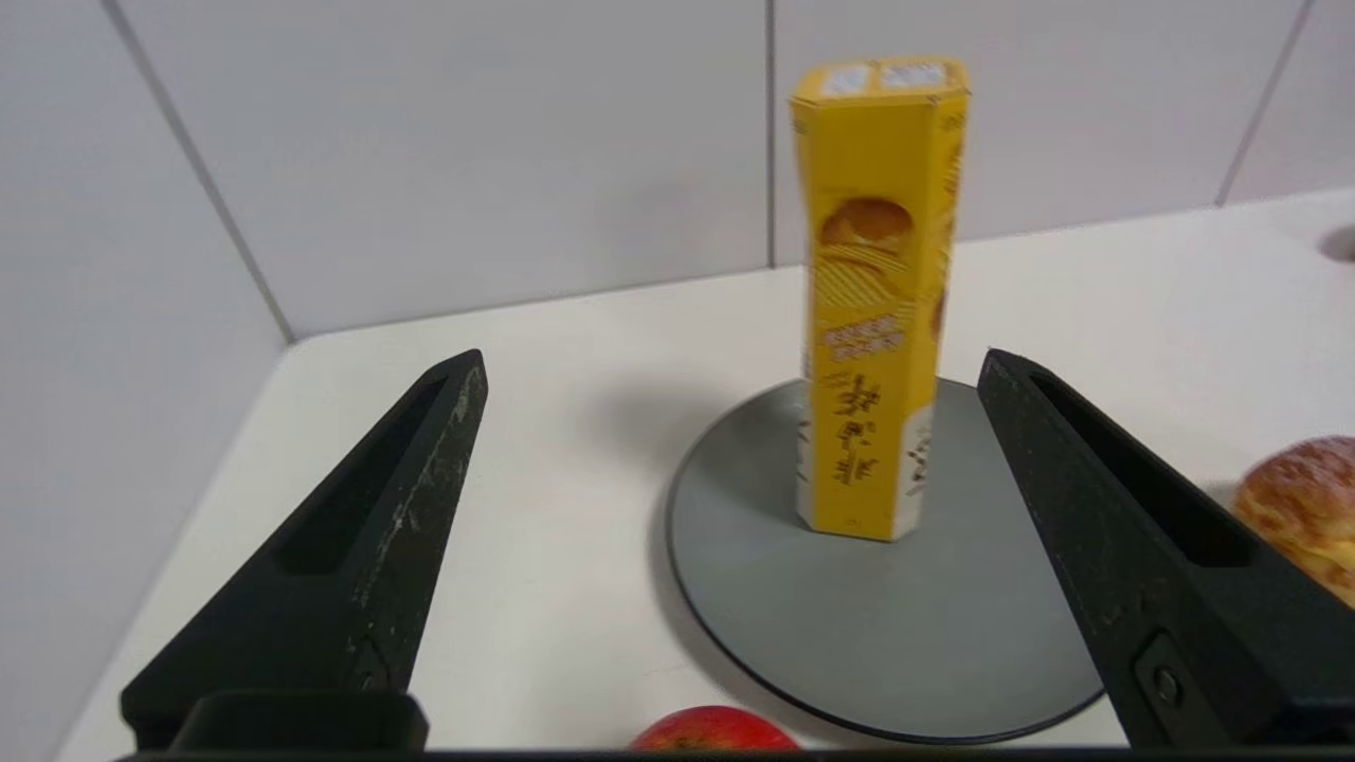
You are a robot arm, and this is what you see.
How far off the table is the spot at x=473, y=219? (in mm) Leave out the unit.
81
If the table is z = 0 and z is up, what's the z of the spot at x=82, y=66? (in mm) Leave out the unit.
229
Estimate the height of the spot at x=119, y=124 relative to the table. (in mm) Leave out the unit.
195
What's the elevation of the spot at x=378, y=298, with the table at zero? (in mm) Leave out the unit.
23
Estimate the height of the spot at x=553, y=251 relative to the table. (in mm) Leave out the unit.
44
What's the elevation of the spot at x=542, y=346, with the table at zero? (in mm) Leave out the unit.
0
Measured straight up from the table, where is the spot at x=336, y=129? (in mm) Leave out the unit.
161
